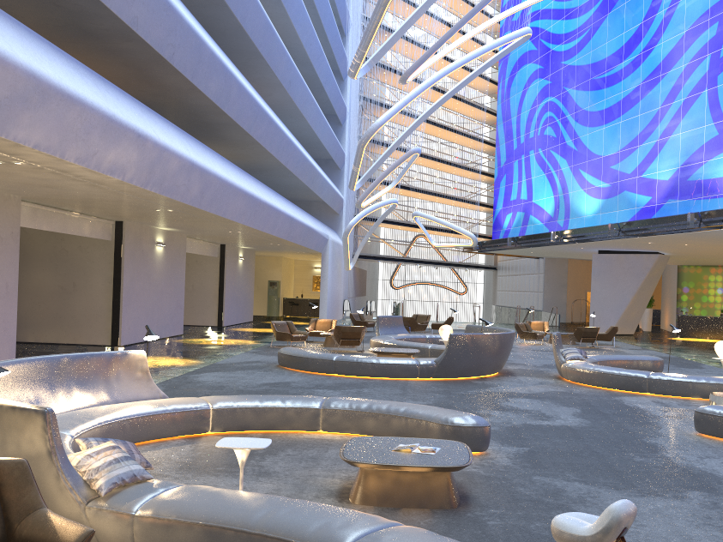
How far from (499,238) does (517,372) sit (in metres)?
23.8

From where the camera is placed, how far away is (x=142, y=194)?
1443cm

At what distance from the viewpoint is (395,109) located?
28.6 m

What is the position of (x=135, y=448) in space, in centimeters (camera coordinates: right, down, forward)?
(-172, 134, 580)

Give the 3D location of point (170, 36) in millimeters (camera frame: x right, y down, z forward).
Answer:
(-3498, -4295, 14191)

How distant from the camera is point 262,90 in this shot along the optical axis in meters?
29.2

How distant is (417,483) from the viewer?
647 cm

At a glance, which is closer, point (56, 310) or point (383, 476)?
point (383, 476)

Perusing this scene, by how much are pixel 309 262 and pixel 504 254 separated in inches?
488

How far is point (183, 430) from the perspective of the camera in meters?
8.95

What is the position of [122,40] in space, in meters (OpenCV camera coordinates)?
(-4.89, -4.71, 15.89)

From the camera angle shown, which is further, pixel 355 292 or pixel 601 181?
pixel 355 292

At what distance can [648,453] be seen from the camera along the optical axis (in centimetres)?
894

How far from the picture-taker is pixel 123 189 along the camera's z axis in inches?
540

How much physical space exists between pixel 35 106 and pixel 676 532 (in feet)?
27.4

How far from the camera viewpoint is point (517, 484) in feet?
24.0

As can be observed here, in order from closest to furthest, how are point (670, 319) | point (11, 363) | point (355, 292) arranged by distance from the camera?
point (11, 363), point (670, 319), point (355, 292)

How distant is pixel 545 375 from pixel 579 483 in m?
10.0

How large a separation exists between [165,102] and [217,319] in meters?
12.6

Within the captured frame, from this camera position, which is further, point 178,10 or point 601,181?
point 601,181

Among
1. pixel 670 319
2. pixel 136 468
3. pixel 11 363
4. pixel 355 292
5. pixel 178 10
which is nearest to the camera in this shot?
pixel 136 468

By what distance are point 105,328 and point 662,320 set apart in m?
34.9

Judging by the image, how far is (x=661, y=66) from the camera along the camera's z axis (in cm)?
2965
